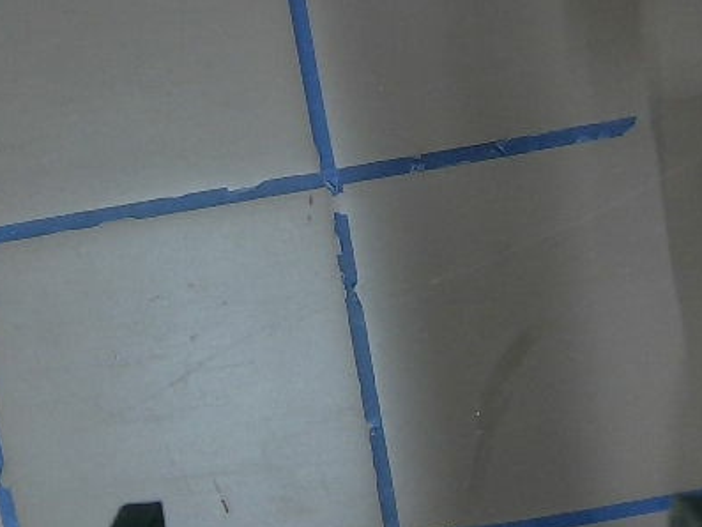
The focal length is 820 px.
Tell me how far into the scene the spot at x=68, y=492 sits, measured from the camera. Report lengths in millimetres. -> Approximately 533 millimetres.
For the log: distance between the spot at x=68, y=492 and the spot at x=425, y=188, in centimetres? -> Approximately 30.0 centimetres.
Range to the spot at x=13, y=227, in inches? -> Approximately 19.8 inches.
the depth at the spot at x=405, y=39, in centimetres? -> Approximately 47.9 centimetres.
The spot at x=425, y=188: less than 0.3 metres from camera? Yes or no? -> No.
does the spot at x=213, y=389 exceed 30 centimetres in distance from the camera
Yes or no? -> Yes.
